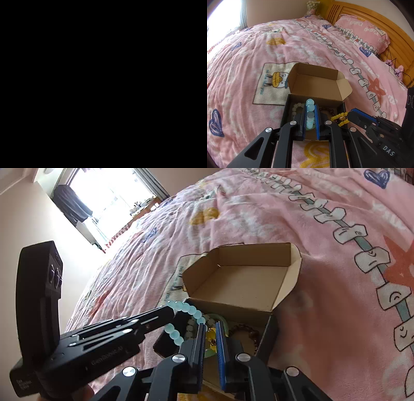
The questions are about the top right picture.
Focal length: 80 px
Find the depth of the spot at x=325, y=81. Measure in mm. It's about 260 millimeters away.
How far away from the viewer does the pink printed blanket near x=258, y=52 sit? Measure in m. 0.310 meters from the camera.
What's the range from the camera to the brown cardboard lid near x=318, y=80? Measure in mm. Around 259 millimeters.
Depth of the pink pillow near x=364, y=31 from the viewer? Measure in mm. It's 467 millimeters away.
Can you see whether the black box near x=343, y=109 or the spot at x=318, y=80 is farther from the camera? Probably the spot at x=318, y=80.
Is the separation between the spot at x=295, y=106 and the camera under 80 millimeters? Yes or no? No.
